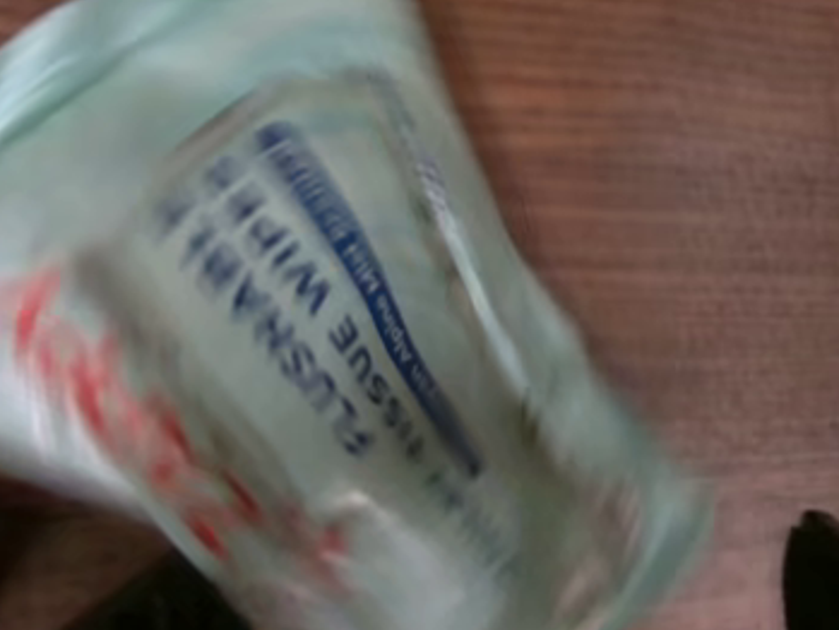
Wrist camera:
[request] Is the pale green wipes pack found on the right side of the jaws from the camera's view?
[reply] No
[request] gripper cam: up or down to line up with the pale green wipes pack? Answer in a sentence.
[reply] That's a move up.
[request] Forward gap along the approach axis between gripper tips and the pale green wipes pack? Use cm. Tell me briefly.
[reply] 3.1 centimeters.
